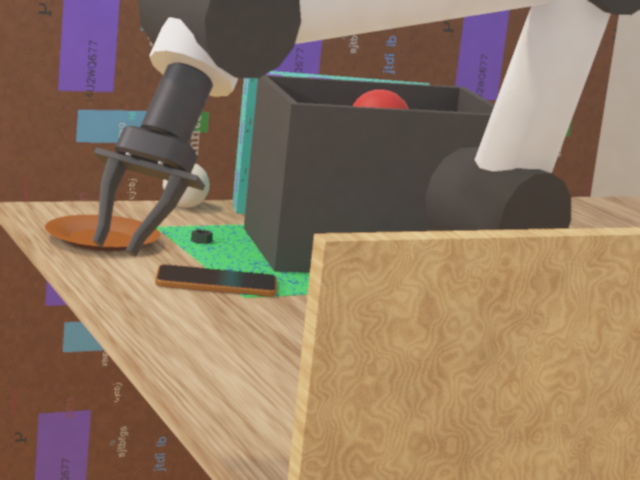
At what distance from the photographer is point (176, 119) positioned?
4.643 feet

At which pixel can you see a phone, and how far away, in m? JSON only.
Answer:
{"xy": [216, 280], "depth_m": 1.891}

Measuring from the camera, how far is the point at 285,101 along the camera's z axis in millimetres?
1950

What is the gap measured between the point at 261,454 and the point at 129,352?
0.28 m

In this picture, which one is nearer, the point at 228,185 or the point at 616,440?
the point at 616,440

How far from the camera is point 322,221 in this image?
197.5 cm

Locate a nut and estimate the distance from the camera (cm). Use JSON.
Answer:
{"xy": [201, 236], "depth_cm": 206.4}

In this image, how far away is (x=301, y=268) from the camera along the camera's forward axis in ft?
6.52

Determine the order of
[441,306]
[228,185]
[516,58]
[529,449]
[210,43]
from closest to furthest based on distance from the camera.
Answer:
[441,306] → [529,449] → [210,43] → [516,58] → [228,185]

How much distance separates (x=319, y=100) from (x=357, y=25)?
0.61m

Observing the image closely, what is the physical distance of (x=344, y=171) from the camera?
6.440ft

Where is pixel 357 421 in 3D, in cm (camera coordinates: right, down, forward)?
(3.0, 14.5, 122.9)

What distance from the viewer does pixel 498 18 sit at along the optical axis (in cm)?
271.3

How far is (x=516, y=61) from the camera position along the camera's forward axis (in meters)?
1.66

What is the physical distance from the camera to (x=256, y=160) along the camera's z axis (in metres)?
2.10

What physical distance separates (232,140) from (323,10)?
110.0 centimetres

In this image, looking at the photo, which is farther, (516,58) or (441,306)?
(516,58)

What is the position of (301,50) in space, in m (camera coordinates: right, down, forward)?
(-0.031, -0.317, 2.574)

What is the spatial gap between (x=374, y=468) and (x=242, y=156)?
3.372 ft
